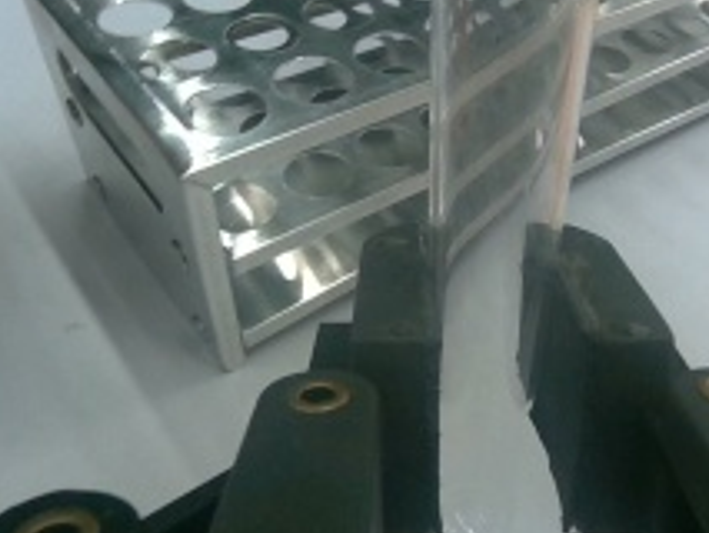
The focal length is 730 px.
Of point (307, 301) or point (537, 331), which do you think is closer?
point (537, 331)

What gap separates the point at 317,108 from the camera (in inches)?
6.74

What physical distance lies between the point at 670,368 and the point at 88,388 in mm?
172

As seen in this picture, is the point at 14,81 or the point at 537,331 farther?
the point at 14,81

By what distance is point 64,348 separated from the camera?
21.5 centimetres

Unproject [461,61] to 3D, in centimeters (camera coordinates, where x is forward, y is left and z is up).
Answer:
(7.1, -1.1, 2.0)

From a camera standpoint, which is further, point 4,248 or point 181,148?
point 4,248

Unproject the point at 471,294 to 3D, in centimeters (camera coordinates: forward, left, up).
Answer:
(8.2, -1.3, -0.3)

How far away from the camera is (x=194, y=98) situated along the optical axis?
6.81 inches

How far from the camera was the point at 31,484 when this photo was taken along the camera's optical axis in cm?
18.7

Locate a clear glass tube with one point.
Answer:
(507, 108)

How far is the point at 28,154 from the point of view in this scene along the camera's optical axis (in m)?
0.27

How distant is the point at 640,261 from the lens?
23.9cm

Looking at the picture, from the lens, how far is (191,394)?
8.05 inches

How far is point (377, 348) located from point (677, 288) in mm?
187

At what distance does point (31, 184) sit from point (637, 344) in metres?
0.24

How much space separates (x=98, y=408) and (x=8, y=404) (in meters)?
0.02

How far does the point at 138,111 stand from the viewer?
16.9 cm
